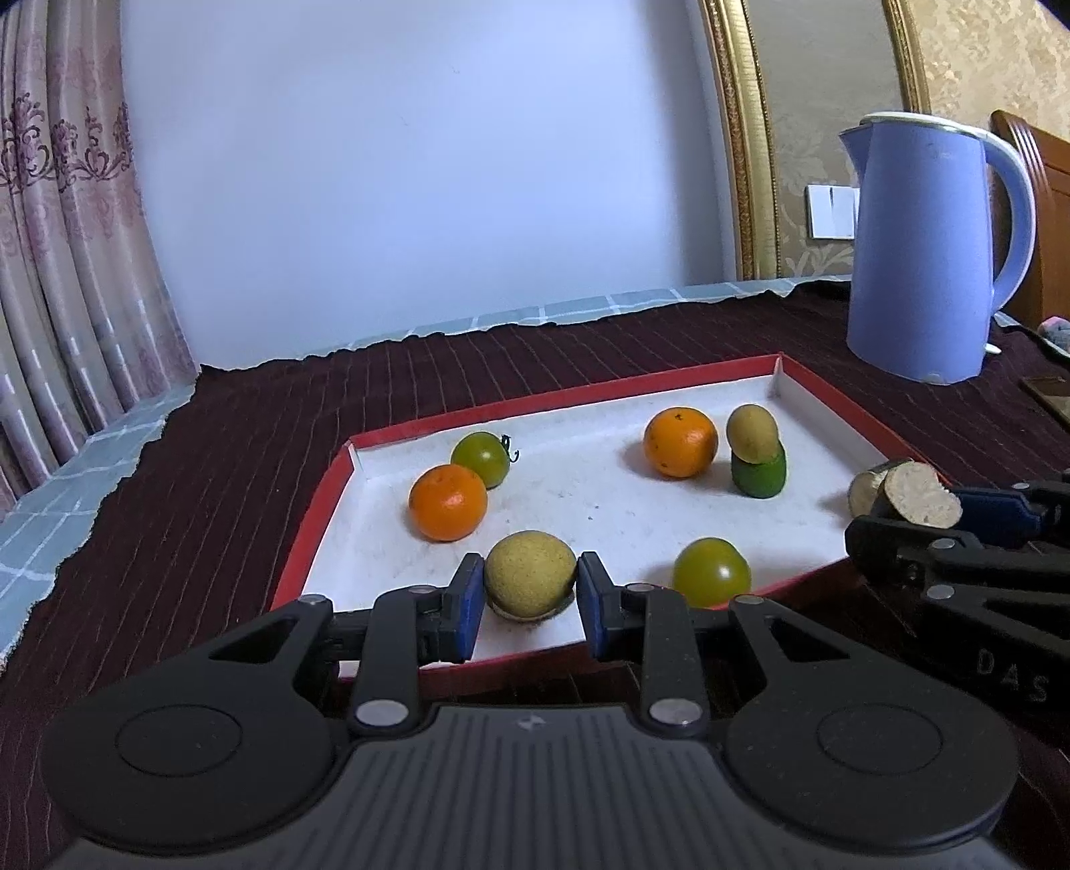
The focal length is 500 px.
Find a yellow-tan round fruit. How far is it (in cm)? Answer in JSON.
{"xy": [530, 579], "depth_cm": 13.7}
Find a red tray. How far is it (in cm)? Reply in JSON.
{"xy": [315, 529], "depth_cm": 25.3}
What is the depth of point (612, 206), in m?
0.80
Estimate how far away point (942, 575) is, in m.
0.10
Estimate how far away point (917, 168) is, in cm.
26.3
